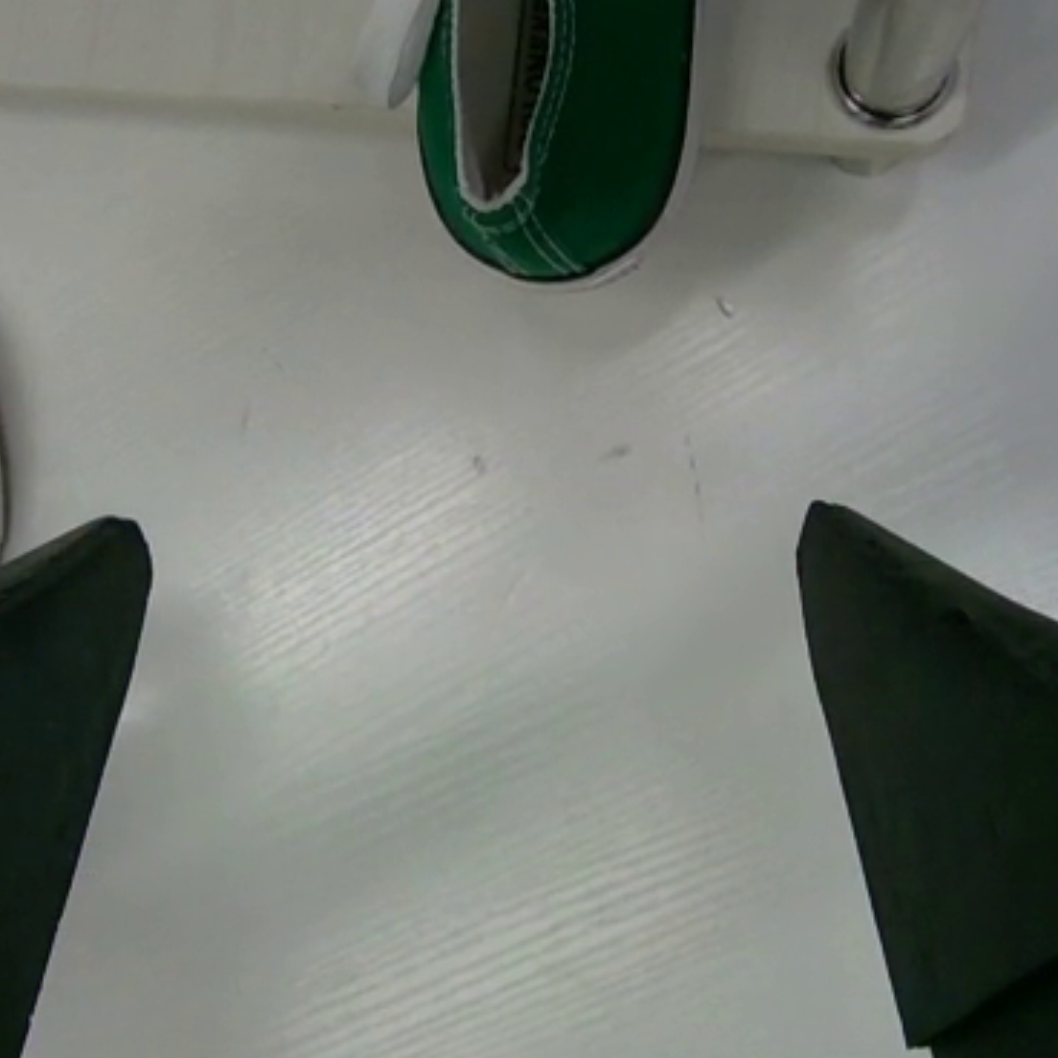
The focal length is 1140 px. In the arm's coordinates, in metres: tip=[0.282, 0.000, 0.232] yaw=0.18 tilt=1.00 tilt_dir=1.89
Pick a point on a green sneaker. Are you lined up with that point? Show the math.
Green sneaker: at (533, 10)
Spot straight below the gripper: (643, 524)
Error right in the image ~ -0.009 m
Error up in the image ~ 0.113 m
Image right, in the arm's axes = (cos(yaw), sin(yaw)) = (cos(0.18), sin(0.18)) = (0.984, 0.179)
Image up, in the arm's axes = (-sin(yaw), cos(yaw)) = (-0.179, 0.984)
Move = error right * image right + error up * image up = -0.009 * (0.984, 0.179) + 0.113 * (-0.179, 0.984) = (-0.029, 0.110) m
Target = tip + move = (0.282, 0.000) + (-0.029, 0.110) = (0.253, 0.110) m
Length of the move = sqrt((-0.029)**2 + 0.110**2) = 0.114 m
Lined up (within 0.02 m)? 0.114 >= 0.02, so no
